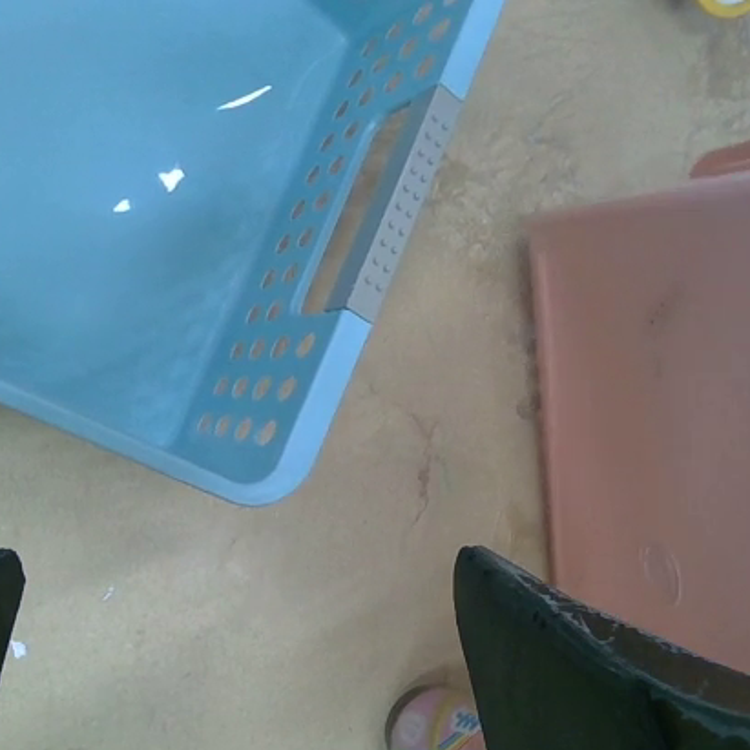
the blue basket near x=46, y=219 forward separation from the fingertips along the gripper's axis: 5.7 inches
end effector lateral offset to the blue basket near x=46, y=219: 2.8 inches to the left
